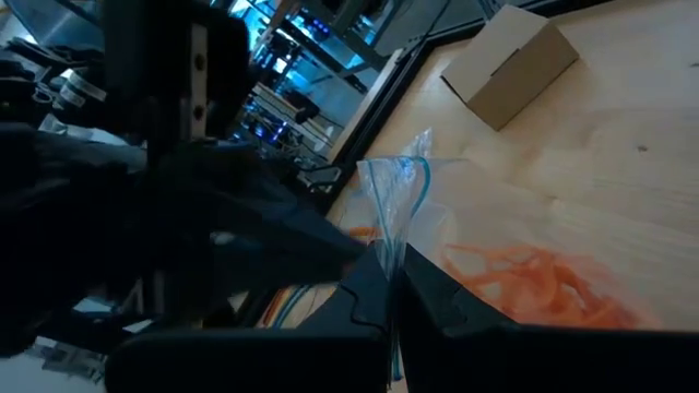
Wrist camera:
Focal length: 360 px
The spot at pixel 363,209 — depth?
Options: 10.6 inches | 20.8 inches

20.8 inches

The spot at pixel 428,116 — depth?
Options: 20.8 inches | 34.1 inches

20.8 inches

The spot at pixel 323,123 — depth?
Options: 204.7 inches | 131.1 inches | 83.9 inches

131.1 inches

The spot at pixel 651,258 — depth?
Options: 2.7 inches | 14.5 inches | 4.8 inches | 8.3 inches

8.3 inches

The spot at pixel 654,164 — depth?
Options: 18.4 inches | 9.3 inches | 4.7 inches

9.3 inches

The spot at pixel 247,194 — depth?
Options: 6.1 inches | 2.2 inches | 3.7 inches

6.1 inches

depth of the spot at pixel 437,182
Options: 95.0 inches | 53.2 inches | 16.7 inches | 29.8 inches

16.7 inches

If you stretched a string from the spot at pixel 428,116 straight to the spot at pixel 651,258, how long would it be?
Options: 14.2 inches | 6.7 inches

14.2 inches

